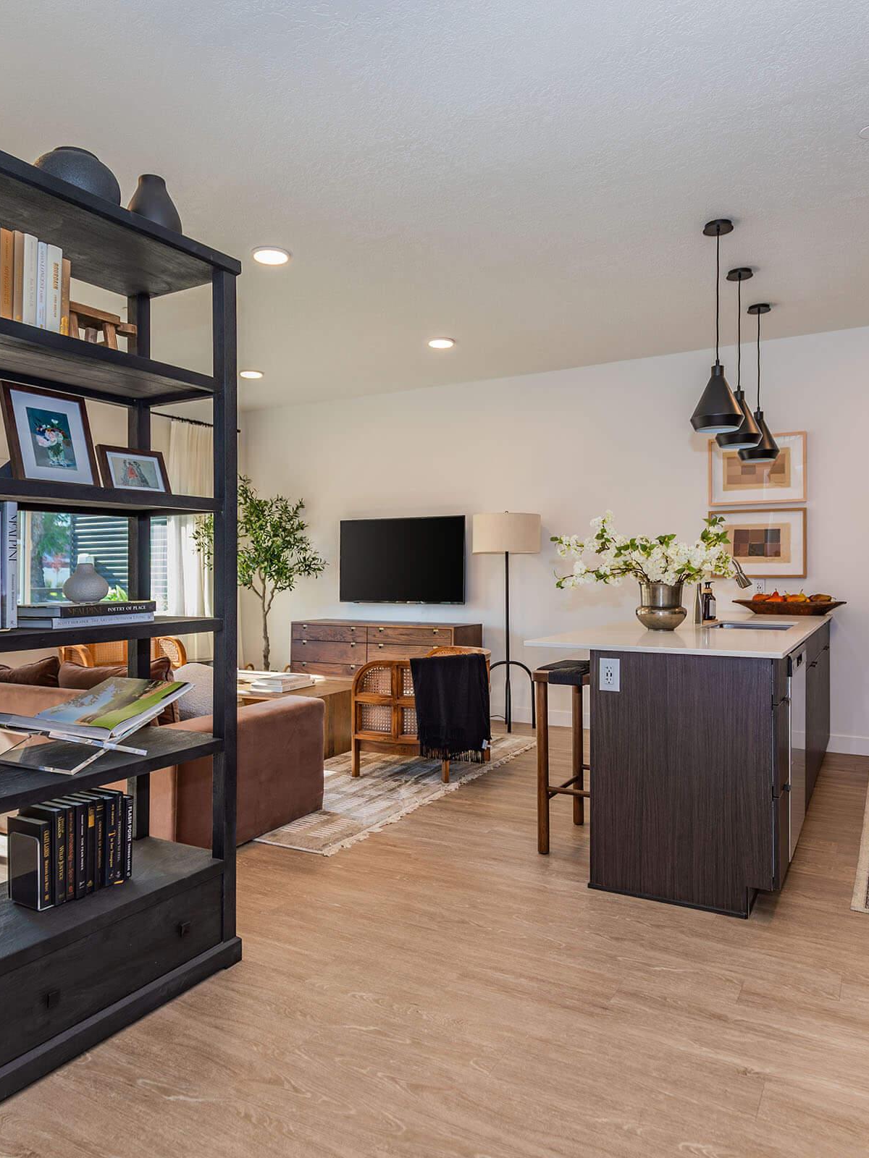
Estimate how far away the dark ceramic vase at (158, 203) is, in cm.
222.5
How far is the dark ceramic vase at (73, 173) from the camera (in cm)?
202.5
